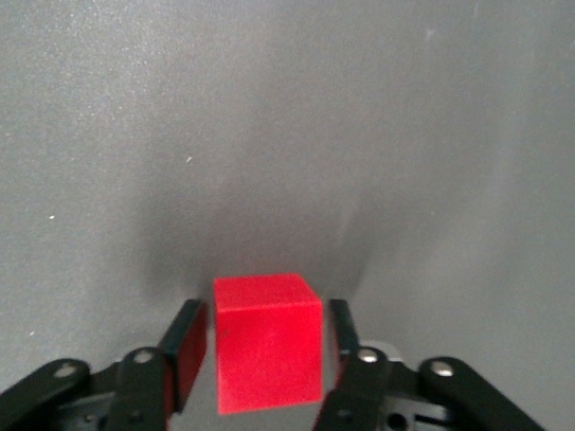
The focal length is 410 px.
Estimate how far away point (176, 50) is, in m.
0.148
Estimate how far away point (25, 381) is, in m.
0.104
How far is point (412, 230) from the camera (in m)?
0.169
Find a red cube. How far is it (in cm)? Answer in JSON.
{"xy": [268, 343], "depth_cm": 12.7}
